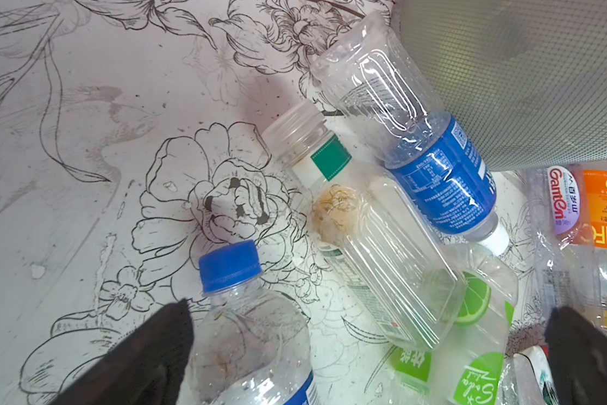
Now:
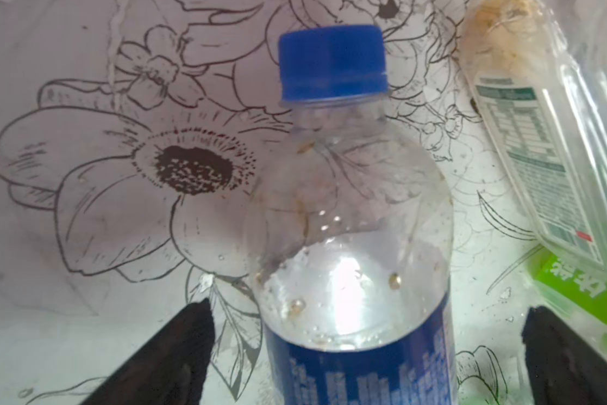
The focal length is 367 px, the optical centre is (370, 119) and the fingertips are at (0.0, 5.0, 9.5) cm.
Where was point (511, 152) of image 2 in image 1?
[348, 285]
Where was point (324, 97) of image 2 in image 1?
[225, 286]
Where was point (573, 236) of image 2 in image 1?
[392, 327]
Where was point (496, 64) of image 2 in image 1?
[322, 238]
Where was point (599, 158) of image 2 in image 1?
[379, 277]
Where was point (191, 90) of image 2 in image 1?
[145, 300]
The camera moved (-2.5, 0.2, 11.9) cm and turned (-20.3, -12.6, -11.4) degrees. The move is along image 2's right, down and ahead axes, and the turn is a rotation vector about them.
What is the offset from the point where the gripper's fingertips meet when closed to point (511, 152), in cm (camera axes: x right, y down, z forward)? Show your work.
Same point in image 1: (348, 285)
Lens distortion: small
Corrected for the turn = (348, 285) rotated by (20.3, 12.6, 11.4) degrees = (410, 146)
Shift in x = 410 - 511 = -101 px
Pixels from centre = 410 - 370 = 40 px
Depth = (focal length · move right - pixels from centre · move ahead) / shift = (367 · (-2.5) - 40 · 11.9) / (-101) = (-917.5 - 476) / (-101) = -1393.5 / (-101) = 13.8 cm
Right of the camera = (x - centre x) · depth / focal length = (511 - 370) · 13.8 / 367 = 5.3 cm
Down from the camera = (y - centre y) · depth / focal length = (152 - 119) · 13.8 / 367 = 1.2 cm
From the fingertips = (right, down, depth) - fingertips = (5.3, 1.2, 13.8) - (0.0, 5.0, 9.5) = (5.3, -3.8, 4.3) cm
Is that point where the fingertips would close? no
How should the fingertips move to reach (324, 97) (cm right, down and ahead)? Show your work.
Same point in image 1: (225, 286)
Lens distortion: small, but non-square pixels can throw off triangulation
Depth by eye ≈ 9.3 cm
Right of the camera = (x - centre x) · depth / focal length = (324 - 370) · 9.3 / 367 = -1.2 cm
Down from the camera = (y - centre y) · depth / focal length = (97 - 119) · 9.3 / 367 = -0.6 cm
From the fingertips = (right, down, depth) - fingertips = (-1.2, -0.6, 9.3) - (0.0, 5.0, 9.5) = (-1.2, -5.6, -0.2) cm
Is that point where the fingertips would close? no
